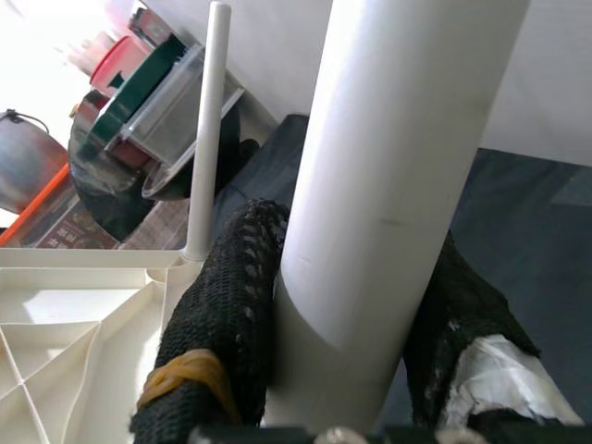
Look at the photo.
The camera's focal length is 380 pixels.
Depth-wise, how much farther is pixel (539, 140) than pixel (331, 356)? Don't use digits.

thirty-four centimetres

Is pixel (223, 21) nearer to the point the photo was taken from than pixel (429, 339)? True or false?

false

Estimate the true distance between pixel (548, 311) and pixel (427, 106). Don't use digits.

twenty-seven centimetres

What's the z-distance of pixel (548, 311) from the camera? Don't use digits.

twenty-six centimetres

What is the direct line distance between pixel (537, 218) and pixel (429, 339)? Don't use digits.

thirty centimetres

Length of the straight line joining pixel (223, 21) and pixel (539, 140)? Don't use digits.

forty centimetres

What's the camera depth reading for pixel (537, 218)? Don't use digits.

thirty-one centimetres

